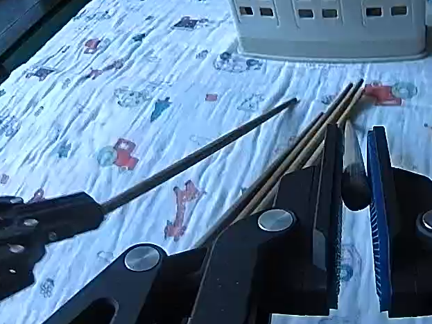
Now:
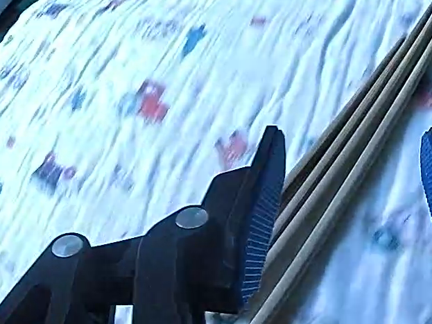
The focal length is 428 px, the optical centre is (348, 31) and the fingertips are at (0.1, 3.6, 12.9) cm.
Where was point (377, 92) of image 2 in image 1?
[296, 154]
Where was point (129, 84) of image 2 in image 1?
[106, 140]
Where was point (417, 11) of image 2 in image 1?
[336, 93]
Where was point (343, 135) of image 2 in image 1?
[267, 186]
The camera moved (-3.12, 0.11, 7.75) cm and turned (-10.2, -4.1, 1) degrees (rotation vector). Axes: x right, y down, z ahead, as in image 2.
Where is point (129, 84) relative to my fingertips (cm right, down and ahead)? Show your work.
Same point in image 1: (106, 140)
Lens distortion: too large to triangulate
Depth by eye ≈ 28.3 cm
Right of the camera ≈ -16.1 cm
Down from the camera ≈ 3.9 cm
Offset = (right, down, depth) - fingertips = (-16.1, 3.9, 28.3) - (0.1, 3.6, 12.9) = (-16.2, 0.3, 15.4) cm
Between the fingers? no
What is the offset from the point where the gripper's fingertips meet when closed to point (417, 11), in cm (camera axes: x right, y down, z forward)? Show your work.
Same point in image 1: (336, 93)
Lens distortion: small
Corrected for the turn = (336, 93) rotated by (10.2, 4.1, -1) degrees = (367, 16)
Shift in x = 367 - 417 = -50 px
Pixels from centre = 367 - 348 = 19 px
Depth = (focal length * move right - pixels from centre * move ahead) / shift = (428 * (-3.12) - 19 * 7.75) / (-50) = (-1335.36 - 147.25) / (-50) = -1482.61 / (-50) = 29.7 cm
Right of the camera = (x - centre x) * depth / focal length = (417 - 348) * 29.7 / 428 = 4.8 cm
Down from the camera = (y - centre y) * depth / focal length = (11 - 31) * 29.7 / 428 = -1.4 cm
Offset = (right, down, depth) - fingertips = (4.8, -1.4, 29.7) - (0.1, 3.6, 12.9) = (4.7, -5.0, 16.8) cm
Between the fingers? no
